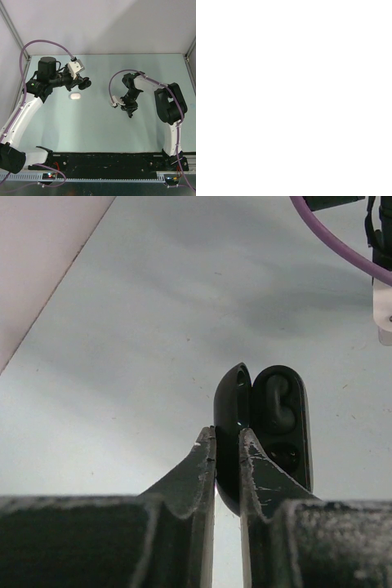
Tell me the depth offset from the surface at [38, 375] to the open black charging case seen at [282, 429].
approx. -0.397 metres
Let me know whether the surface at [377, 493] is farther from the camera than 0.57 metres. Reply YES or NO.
NO
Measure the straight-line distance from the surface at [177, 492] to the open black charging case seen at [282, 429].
approx. 0.078 metres
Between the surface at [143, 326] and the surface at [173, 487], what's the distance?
approx. 0.443 metres
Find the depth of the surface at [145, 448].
approx. 0.460 metres
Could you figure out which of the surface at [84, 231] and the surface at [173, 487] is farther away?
the surface at [84, 231]
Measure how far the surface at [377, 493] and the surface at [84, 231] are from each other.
approx. 0.568 metres
